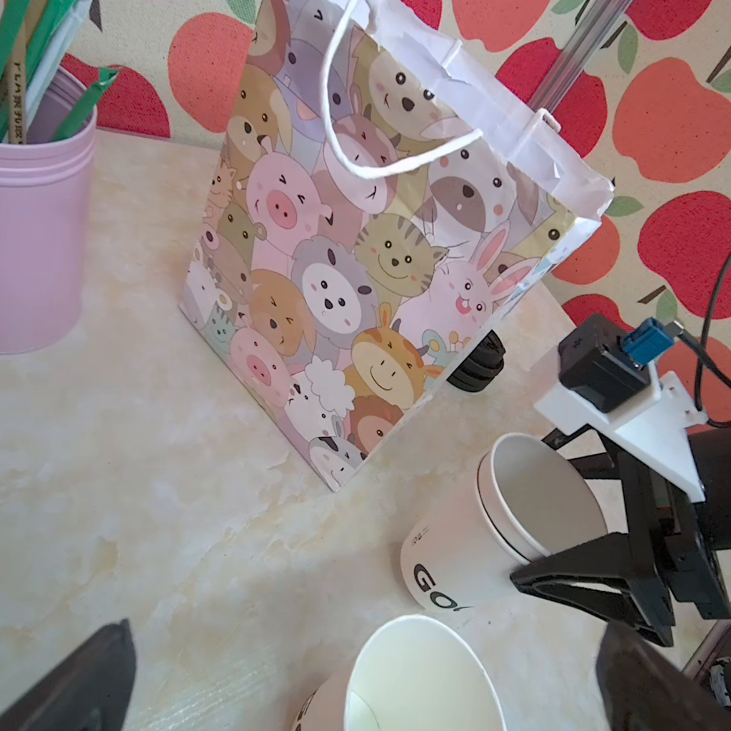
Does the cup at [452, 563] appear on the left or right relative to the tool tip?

Right.

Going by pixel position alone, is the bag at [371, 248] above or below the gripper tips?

Above.

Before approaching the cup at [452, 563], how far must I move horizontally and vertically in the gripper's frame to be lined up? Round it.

6 centimeters right; 17 centimeters down.

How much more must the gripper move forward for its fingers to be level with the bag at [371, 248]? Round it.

About 23 centimeters.

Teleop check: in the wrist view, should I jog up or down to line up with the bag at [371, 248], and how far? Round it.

2 centimeters up.

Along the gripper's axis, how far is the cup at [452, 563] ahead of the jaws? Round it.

About 17 centimeters.

